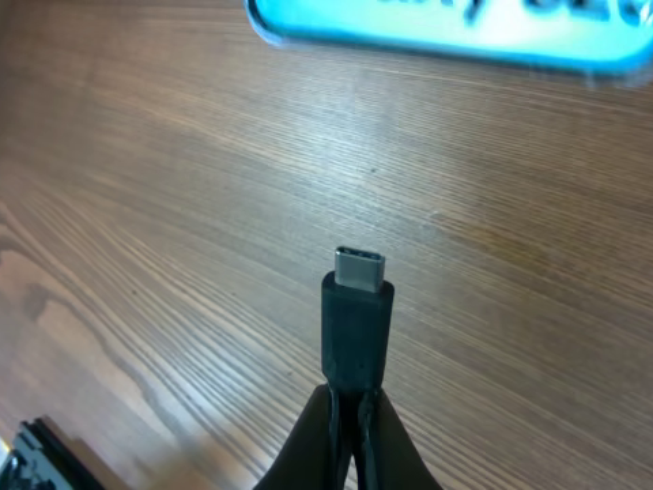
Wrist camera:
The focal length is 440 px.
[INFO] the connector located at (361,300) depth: 3.3 in
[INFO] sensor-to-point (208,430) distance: 15.2 in
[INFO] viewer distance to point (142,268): 18.0 in
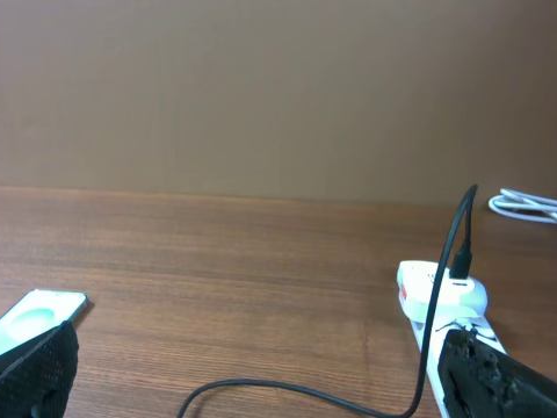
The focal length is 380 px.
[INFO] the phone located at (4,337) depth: 13.0 in
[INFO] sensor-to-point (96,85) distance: 22.7 in
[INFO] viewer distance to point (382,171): 24.2 in
